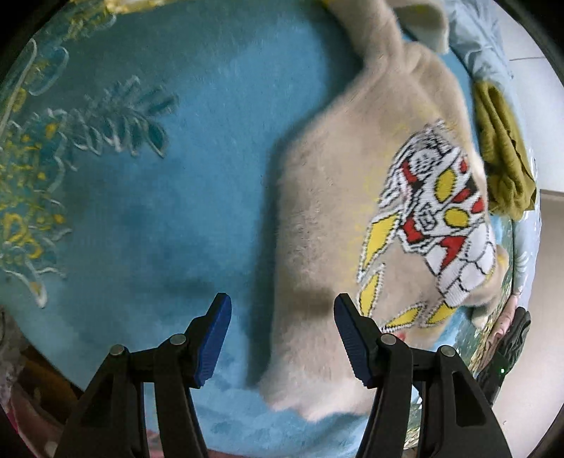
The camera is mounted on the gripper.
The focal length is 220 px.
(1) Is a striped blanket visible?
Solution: no
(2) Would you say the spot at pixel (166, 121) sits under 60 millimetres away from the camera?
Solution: no
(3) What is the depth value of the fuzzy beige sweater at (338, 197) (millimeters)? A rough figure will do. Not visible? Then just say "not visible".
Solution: 139 millimetres
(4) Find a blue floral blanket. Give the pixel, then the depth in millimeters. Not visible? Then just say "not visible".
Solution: (159, 169), 112 millimetres
